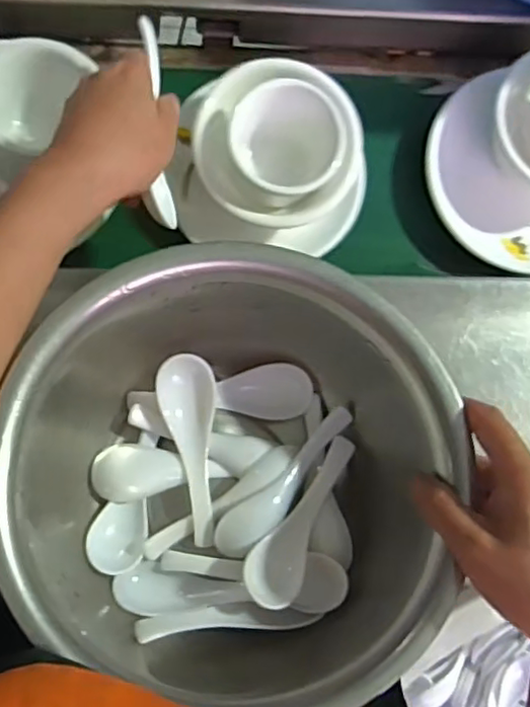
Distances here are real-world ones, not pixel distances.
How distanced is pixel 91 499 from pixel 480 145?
0.392 meters

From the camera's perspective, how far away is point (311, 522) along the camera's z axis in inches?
15.04

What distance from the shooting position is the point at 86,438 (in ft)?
1.274

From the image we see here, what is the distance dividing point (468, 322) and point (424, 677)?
0.369m

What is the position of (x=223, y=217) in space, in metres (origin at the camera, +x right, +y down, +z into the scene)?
(-0.033, -0.094, 0.480)

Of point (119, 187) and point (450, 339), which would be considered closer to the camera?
point (119, 187)

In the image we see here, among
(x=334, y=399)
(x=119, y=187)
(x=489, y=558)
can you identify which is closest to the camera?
(x=489, y=558)

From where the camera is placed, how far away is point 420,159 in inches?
20.85

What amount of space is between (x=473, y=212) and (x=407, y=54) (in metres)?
0.142

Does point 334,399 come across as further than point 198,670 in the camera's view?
Yes

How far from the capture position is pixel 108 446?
0.400 meters

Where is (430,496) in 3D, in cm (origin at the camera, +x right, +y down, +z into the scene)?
(8.4, 7.7, 32.5)

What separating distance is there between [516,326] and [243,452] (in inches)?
8.86

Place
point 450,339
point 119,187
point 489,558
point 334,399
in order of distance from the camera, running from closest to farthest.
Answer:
point 489,558 → point 119,187 → point 334,399 → point 450,339

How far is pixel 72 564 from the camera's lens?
34.3cm

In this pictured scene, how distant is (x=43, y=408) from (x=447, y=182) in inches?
13.81

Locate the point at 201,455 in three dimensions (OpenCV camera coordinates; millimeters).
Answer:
(-42, 68, 388)

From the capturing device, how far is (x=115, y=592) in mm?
358

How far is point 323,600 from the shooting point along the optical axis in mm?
360

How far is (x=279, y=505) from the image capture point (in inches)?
15.06

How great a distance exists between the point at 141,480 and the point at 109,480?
2.0cm

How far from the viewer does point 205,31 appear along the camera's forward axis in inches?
20.77

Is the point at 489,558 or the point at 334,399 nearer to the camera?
the point at 489,558
